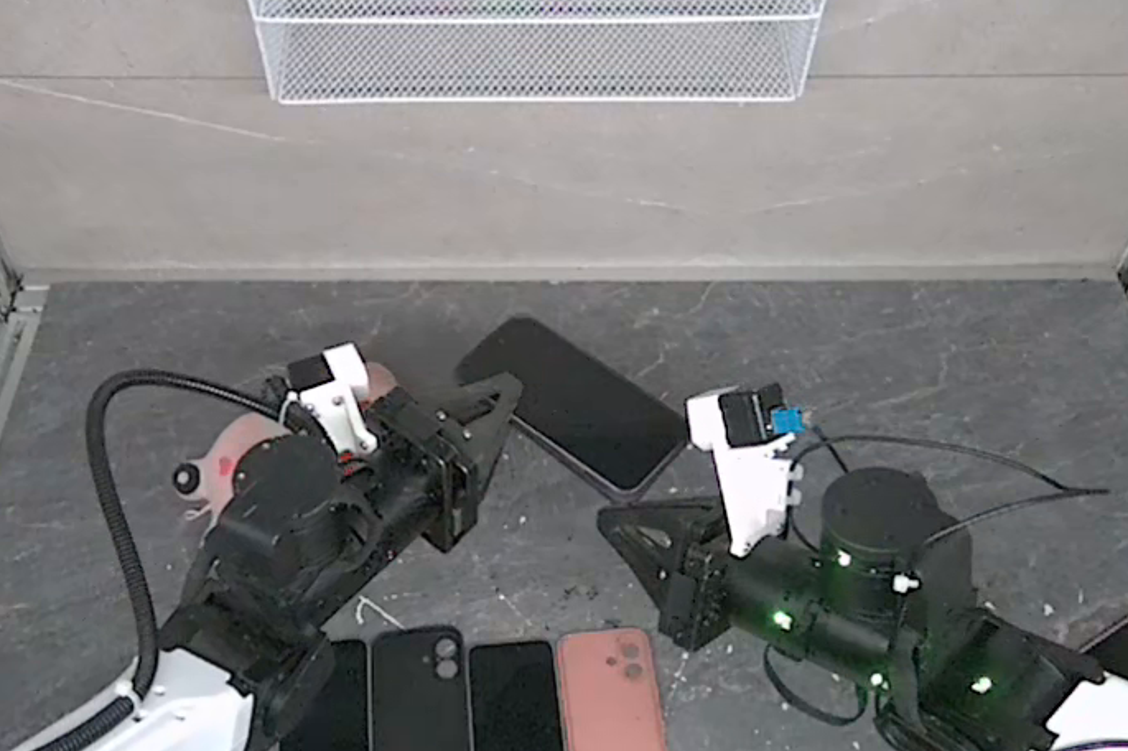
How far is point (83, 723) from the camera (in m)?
0.54
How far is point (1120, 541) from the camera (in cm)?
104.1
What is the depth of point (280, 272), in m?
1.26
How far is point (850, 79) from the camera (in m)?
1.09
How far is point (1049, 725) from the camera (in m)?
0.56
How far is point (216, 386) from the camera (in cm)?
74.2
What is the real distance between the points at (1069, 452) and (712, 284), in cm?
37.3
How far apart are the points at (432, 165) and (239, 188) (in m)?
0.19
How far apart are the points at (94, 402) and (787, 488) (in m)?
0.40
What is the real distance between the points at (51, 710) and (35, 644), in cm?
6.0
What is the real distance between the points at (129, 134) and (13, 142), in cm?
11.3
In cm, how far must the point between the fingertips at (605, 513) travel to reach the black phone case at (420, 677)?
28.3
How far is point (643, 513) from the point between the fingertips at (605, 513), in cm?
4.0
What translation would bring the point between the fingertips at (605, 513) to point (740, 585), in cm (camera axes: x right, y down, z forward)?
6.9, 3.1, -8.2
